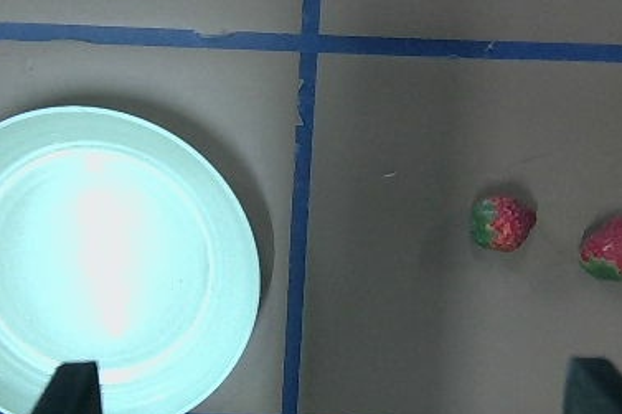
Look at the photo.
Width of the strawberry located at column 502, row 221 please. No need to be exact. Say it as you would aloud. three centimetres
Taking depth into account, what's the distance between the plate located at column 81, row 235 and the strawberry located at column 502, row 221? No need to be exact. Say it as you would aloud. twenty-four centimetres
